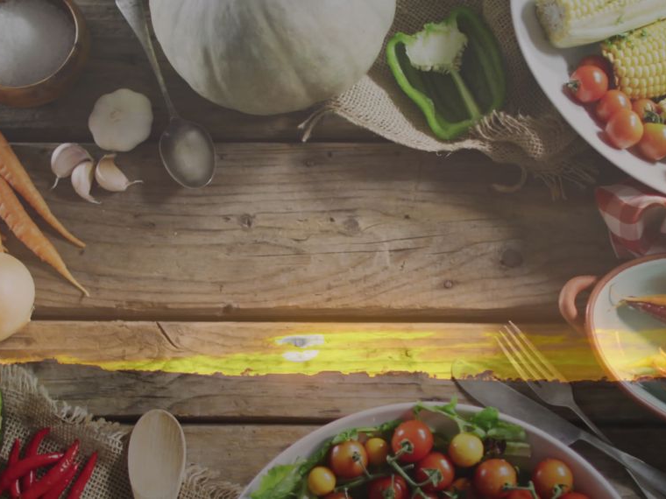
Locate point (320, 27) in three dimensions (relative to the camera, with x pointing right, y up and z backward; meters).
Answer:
(-0.01, 0.15, -0.48)

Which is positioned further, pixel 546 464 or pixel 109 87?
pixel 109 87

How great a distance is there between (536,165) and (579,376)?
16 cm

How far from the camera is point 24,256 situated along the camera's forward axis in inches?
21.2

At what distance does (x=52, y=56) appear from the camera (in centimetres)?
56

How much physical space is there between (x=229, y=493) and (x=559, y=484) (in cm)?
23

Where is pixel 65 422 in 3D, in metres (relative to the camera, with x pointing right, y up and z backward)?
(-0.20, -0.13, -0.54)

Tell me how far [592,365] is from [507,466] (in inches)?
3.8

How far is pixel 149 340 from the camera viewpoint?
540mm

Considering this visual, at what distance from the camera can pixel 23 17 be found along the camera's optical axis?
21.9 inches

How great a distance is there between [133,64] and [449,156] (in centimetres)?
26

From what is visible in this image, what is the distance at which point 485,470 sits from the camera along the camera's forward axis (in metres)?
0.48

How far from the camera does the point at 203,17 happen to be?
476 millimetres

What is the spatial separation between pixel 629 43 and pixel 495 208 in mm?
153

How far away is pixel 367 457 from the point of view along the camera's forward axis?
0.49 metres

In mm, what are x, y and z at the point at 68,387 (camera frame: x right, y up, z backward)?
(-198, -104, -543)

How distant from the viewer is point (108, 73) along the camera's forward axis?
58 centimetres

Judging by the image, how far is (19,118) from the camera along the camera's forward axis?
567 mm

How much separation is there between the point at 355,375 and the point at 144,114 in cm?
26
